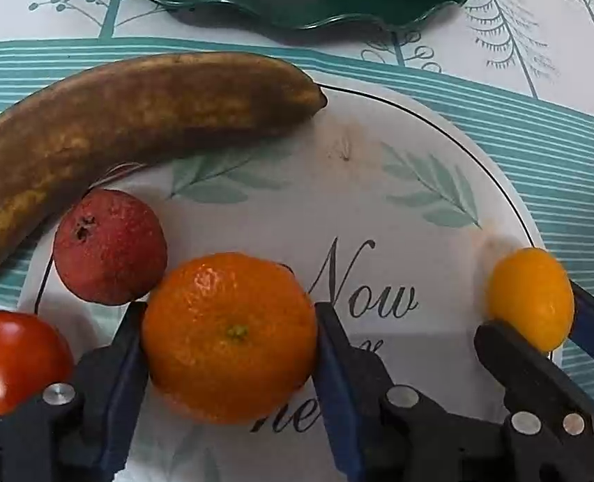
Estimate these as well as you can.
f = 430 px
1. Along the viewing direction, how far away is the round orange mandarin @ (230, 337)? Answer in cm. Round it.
Roughly 9 cm from the viewpoint.
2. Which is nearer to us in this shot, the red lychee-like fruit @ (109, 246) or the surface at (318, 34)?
The closer one is the red lychee-like fruit @ (109, 246).
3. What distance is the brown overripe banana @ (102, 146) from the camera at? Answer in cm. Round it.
Roughly 11 cm.
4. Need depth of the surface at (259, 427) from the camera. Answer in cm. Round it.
Approximately 12 cm.
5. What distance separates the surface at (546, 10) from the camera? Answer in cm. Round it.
22 cm, roughly.
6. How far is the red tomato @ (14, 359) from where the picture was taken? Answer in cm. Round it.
Estimated at 9 cm.
